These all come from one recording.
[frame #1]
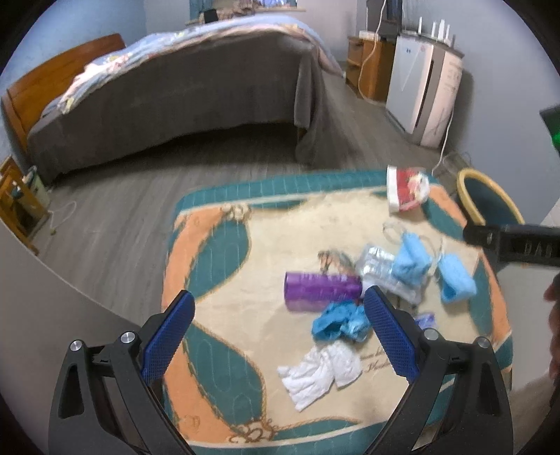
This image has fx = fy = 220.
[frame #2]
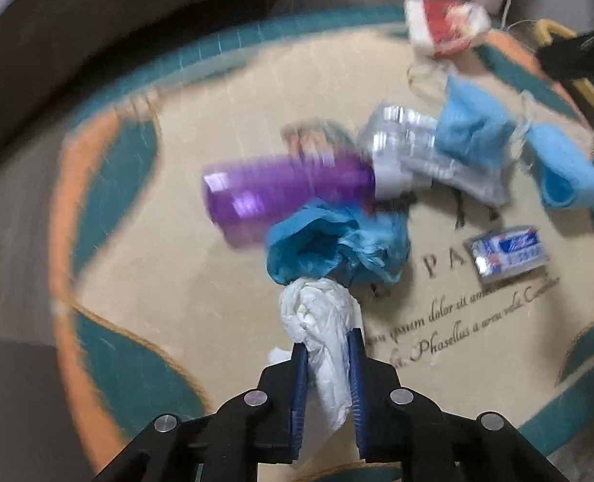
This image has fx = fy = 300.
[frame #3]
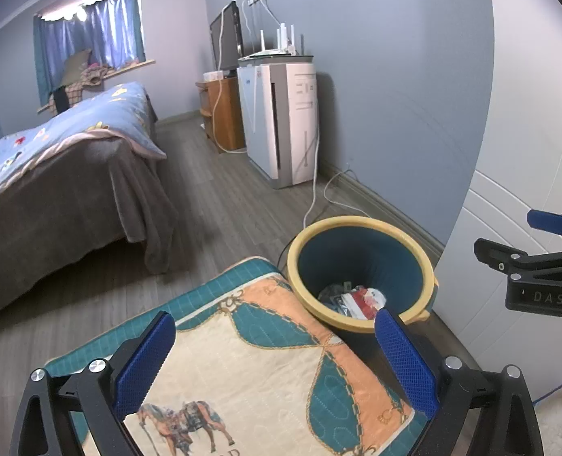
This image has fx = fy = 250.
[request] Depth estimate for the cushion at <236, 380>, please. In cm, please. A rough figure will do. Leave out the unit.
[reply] 29
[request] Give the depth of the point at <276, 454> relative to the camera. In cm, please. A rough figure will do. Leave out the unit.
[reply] 20
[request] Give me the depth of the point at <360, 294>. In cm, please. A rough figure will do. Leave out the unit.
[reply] 50
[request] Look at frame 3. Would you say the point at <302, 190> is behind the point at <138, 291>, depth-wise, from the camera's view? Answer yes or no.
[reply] Yes
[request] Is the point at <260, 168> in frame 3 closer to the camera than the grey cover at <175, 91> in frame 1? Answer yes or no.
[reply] No
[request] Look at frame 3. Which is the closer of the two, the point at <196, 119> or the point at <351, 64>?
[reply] point at <351, 64>
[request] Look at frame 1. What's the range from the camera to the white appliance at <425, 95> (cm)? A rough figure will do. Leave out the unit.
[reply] 69
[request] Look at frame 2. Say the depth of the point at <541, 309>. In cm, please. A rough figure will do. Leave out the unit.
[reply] 13
